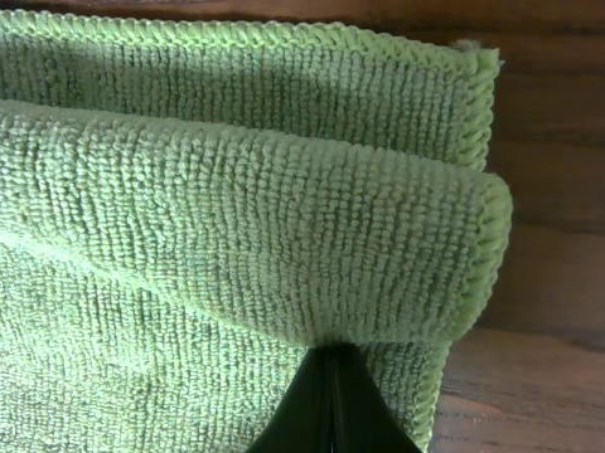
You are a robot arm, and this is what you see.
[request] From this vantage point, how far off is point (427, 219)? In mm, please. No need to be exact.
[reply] Approx. 70 millimetres.
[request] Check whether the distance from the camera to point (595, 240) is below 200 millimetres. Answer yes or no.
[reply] Yes.
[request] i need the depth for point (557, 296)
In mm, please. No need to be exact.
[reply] Approx. 81 millimetres.
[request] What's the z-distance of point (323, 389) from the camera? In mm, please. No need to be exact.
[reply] Approx. 71 millimetres.
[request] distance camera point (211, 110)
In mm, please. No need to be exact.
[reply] Approx. 85 millimetres.
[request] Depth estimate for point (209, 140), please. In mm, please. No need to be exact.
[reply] Approx. 76 millimetres.
